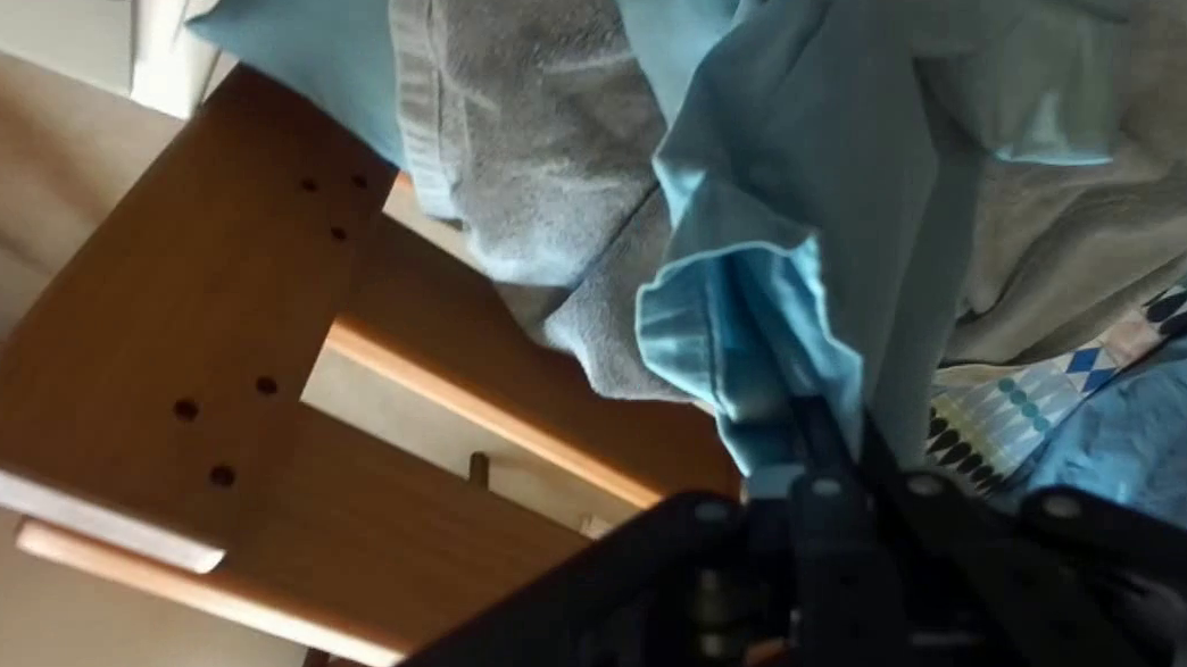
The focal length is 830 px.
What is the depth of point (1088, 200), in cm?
63.0
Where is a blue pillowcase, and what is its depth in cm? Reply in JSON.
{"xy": [299, 16], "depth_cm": 46.3}
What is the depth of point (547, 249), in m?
0.592
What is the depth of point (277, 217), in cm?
58.1
